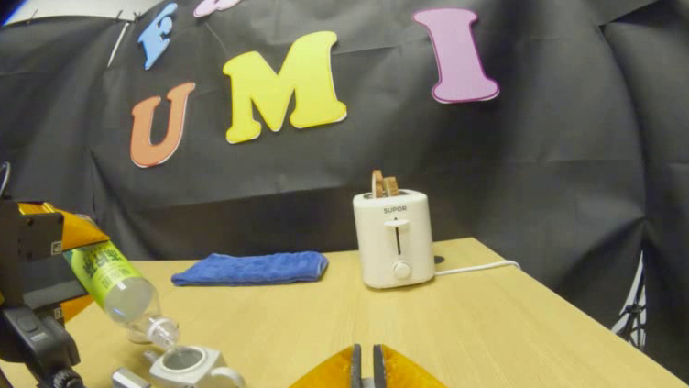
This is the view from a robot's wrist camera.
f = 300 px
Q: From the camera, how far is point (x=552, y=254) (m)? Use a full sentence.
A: From the viewpoint of this photo, point (x=552, y=254) is 0.605 metres away.
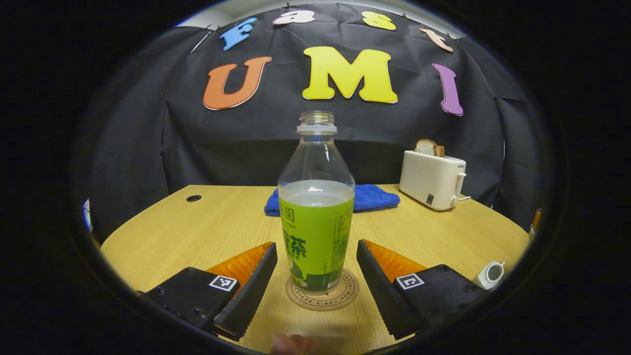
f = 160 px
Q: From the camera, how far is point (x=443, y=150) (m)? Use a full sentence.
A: From the viewpoint of this photo, point (x=443, y=150) is 0.321 metres away.
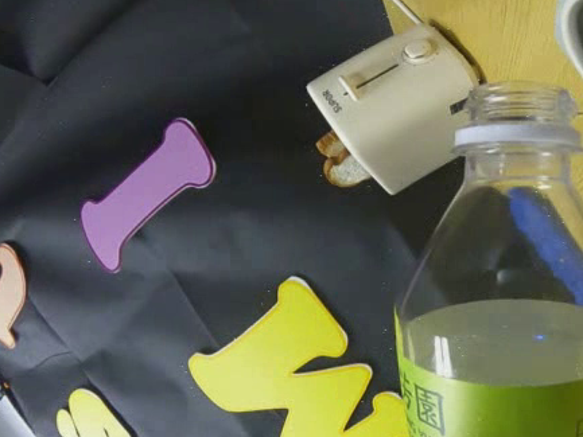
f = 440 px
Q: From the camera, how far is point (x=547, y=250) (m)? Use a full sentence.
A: From the viewpoint of this photo, point (x=547, y=250) is 0.075 metres away.
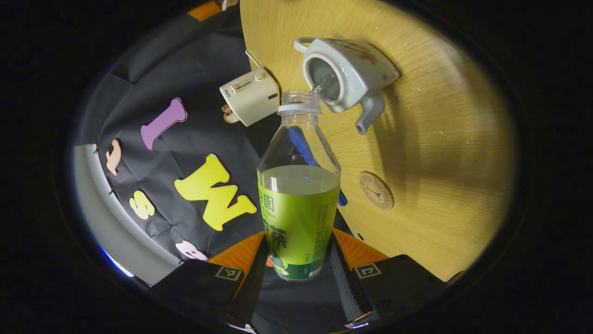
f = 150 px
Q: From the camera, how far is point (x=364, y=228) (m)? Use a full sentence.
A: From the viewpoint of this photo, point (x=364, y=228) is 0.563 metres away.
